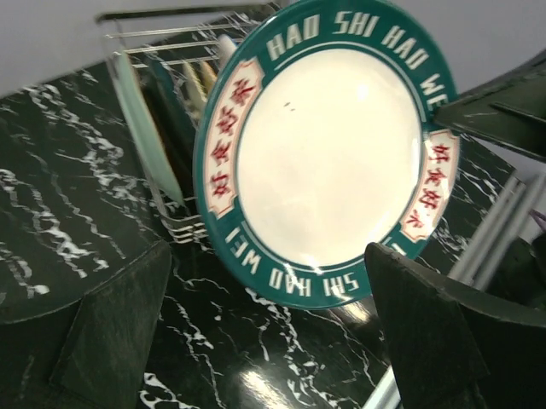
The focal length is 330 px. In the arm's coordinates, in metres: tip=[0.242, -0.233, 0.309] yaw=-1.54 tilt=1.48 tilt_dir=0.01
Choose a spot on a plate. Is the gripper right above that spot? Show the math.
Plate: at (322, 159)
Spot straight below the gripper: (230, 366)
Offset right in the picture ≈ 0.040 m
Offset up in the picture ≈ 0.088 m
Picture right, in the arm's axes = (cos(yaw), sin(yaw)) = (cos(-1.54), sin(-1.54)) = (0.031, -1.000)
Picture up, in the arm's axes = (-sin(yaw), cos(yaw)) = (1.000, 0.031)
Move = offset right × picture right + offset up × picture up = 0.040 × (0.031, -1.000) + 0.088 × (1.000, 0.031) = (0.089, -0.037) m
Goal = tip + move = (0.242, -0.233) + (0.089, -0.037) = (0.331, -0.270) m
Length of the move = √(0.089² + (-0.037)²) = 0.096 m
Lined up (within 0.02 m)? 0.096 ≥ 0.02, so no
